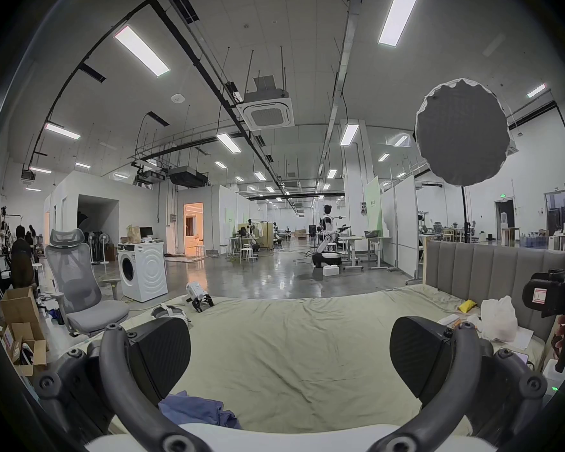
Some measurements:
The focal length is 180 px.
The estimated depth of the spot at pixel [288, 72] from the camera is 3.91 m.
The distance from the camera to the spot at pixel [360, 199] is 6.00 m.
From the lens, the spot at pixel [242, 177] is about 8.20 m away.
Seen from the camera, the spot at pixel [147, 119] lies at a depth of 4.88 m.
Looking through the camera, the spot at pixel [354, 358] is about 0.52 m away.
A straight line from the spot at pixel [141, 170] to the spot at pixel [440, 141] would be 8.66 m long.
From where the picture was taken, the spot at pixel [440, 141] is about 0.86 m away.
The camera's distance to the spot at pixel [141, 170] comes out to 5.83 m.
